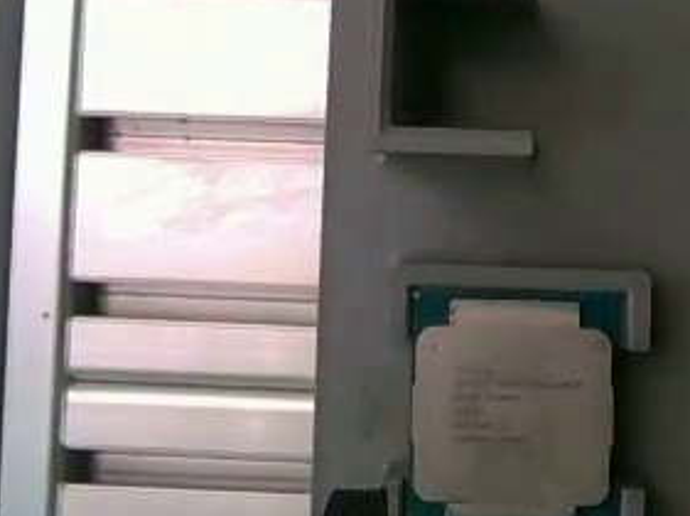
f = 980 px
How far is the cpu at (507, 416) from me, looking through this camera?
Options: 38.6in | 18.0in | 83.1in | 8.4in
8.4in
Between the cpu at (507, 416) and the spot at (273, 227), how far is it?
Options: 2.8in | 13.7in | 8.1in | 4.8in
2.8in
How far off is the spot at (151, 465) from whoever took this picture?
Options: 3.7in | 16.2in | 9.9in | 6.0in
9.9in
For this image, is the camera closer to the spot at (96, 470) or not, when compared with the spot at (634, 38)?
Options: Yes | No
No
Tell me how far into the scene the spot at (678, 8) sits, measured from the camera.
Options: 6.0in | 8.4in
8.4in
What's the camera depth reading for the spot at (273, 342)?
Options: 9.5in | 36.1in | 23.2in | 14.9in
9.5in
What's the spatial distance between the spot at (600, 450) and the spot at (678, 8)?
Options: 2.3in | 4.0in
4.0in
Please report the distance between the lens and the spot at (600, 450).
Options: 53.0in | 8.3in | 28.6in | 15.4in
8.3in
